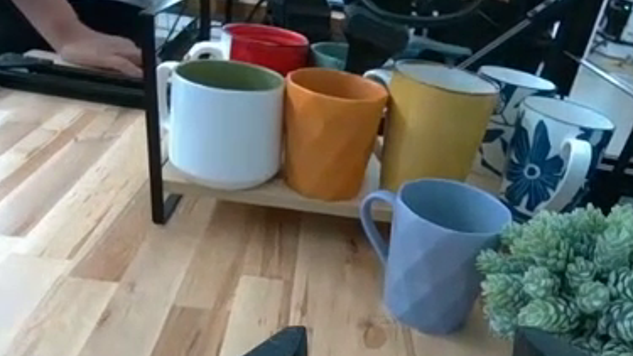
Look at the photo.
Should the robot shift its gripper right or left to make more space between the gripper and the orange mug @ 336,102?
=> right
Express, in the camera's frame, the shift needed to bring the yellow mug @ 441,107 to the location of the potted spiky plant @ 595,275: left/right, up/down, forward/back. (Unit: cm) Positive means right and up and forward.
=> 8, -14, -12
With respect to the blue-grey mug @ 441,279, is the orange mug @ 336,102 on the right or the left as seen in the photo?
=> left
